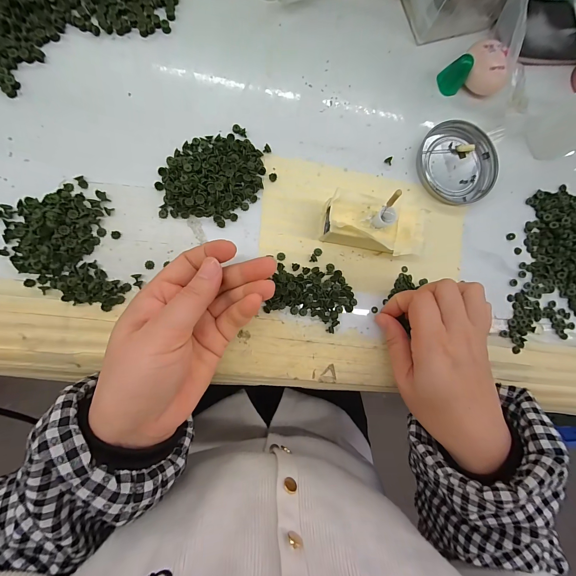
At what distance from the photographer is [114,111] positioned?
0.23 m

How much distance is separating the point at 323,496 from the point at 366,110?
1.097 feet

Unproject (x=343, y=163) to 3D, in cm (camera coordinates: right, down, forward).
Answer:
(5.1, -11.6, 25.9)

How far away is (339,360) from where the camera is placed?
0.25m

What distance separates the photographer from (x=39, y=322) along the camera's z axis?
20.9 centimetres

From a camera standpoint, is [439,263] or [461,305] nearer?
[461,305]

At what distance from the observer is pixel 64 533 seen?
0.541ft

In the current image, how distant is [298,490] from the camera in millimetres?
211

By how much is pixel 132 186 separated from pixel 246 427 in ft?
0.90

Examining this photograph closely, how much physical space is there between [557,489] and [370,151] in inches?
12.22

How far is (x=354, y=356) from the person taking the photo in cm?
24.9

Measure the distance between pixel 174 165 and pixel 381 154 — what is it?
0.618 ft

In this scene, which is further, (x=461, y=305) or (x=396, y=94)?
(x=396, y=94)

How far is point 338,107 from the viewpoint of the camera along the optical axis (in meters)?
0.26

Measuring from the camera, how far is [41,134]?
0.22m

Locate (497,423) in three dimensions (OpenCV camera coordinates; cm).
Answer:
(15.3, 9.9, 20.4)

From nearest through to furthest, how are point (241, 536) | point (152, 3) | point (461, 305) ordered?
point (241, 536) → point (461, 305) → point (152, 3)

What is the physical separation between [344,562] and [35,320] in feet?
0.89

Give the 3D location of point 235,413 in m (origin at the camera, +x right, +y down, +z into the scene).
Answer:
(-0.062, 0.149, 0.331)

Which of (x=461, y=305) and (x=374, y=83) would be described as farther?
(x=374, y=83)

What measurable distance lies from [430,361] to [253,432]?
216 millimetres

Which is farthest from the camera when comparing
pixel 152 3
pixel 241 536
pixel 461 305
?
pixel 152 3

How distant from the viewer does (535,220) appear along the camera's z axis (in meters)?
0.28
